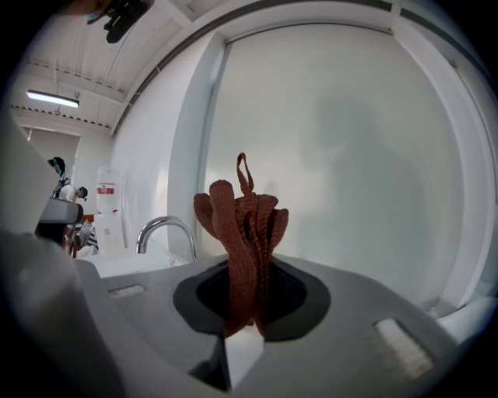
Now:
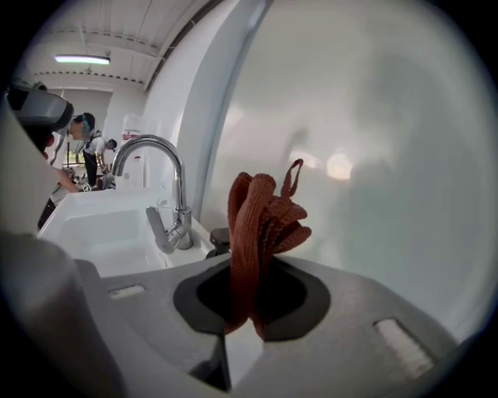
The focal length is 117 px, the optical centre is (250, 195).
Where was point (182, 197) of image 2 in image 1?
[196, 255]
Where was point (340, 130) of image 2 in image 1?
[297, 177]
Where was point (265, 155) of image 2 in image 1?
hidden
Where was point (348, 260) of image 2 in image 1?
[327, 263]
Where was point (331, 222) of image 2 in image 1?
[307, 242]
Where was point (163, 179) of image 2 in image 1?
[155, 235]
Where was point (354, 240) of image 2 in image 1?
[326, 248]
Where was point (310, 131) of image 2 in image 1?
[276, 182]
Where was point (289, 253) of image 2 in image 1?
hidden
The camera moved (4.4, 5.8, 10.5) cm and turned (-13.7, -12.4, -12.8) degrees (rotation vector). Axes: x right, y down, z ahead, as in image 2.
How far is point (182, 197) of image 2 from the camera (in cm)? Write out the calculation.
Match in image 1: (196, 255)
Lens distortion: too large to triangulate
Estimated depth ≈ 24.1 cm
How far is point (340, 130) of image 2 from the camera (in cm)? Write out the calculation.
Match in image 1: (297, 177)
Lens distortion: too large to triangulate
Estimated depth ≈ 22.7 cm
